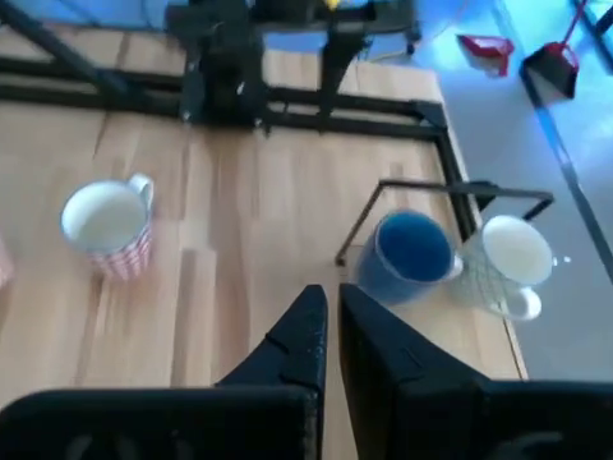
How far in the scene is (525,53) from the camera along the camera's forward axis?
8.338 feet

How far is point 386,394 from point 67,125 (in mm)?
647

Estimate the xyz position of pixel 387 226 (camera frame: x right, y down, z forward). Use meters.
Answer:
(0.085, -0.003, 0.442)

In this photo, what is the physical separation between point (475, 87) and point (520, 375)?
210.1 cm

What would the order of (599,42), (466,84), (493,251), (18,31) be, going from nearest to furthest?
1. (493,251)
2. (18,31)
3. (466,84)
4. (599,42)

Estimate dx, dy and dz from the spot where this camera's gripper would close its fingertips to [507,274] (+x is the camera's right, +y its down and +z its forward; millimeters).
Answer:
(199, 27, 322)

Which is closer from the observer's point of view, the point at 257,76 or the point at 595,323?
the point at 257,76

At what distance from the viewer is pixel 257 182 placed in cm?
60.2

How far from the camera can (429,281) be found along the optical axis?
43.4 cm

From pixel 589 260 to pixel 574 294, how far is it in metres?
0.218

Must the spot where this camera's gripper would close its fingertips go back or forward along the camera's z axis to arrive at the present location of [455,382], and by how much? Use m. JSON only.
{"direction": "back", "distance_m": 0.050}

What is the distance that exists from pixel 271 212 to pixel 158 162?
0.175 meters

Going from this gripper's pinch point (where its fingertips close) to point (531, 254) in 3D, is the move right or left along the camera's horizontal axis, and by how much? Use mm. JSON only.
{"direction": "right", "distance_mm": 235}

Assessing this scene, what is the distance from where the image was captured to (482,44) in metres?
2.419

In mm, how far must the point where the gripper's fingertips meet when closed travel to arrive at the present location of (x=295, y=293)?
428

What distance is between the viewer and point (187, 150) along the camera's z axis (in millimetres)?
603

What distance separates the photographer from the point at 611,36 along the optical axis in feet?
9.281

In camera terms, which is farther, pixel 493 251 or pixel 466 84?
pixel 466 84

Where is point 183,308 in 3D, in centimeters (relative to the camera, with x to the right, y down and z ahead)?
(-14.7, 9.4, 49.0)

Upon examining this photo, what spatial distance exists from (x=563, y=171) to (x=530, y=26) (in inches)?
48.91

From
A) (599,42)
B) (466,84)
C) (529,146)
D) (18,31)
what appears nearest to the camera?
(18,31)

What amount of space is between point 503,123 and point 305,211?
192.0 cm

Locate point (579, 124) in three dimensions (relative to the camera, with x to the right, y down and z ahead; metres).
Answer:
(1.475, -0.571, 2.277)

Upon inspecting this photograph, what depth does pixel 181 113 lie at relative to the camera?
0.604 meters

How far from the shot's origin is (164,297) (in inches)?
19.36

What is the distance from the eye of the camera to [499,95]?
7.438ft
